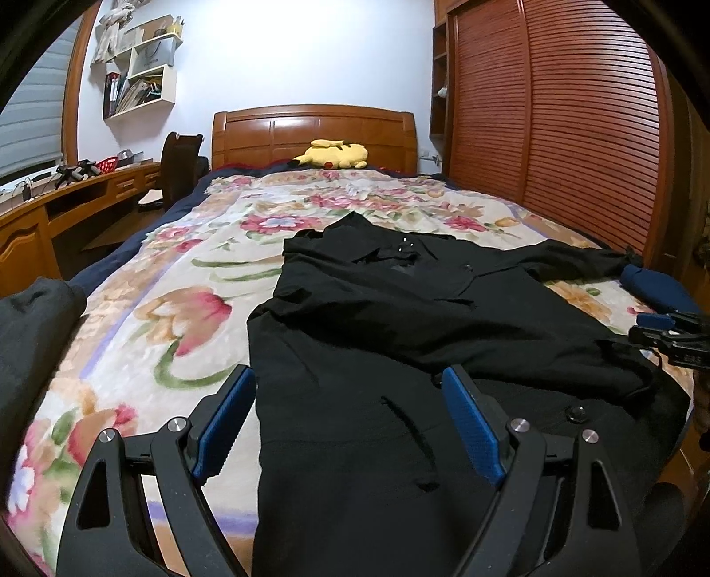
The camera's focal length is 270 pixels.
How far into the scene is the surface at [330, 373], counting from the camera? Answer in millimetres. Digits only.
Answer: 217
Camera distance of the surface at [404, 265]? Answer in millimetres. Digits only.
Answer: 436
Not the pixel distance, the real one: how far is the surface at [427, 245] from the surface at [333, 100]? Answer in millimetres. Digits only.
Answer: 1622
camera to the surface at [458, 337] distance pls
Answer in millimetres. Digits only.
Answer: 214
From this vantage point, how far off is the surface at [203, 308]? Answer in millimetres. Digits only.
Answer: 313
Compute the norm of the vector from the surface at [458, 337] to the surface at [482, 254]. Answer in millimetres. Digits only.
Answer: 331
From where this photo was taken, how far away is the surface at [482, 254]? Answer in millimetres. Digits only.
Answer: 478
Can you tell if the surface at [333, 100] is closer to the camera than the surface at [427, 245]?
Answer: No.
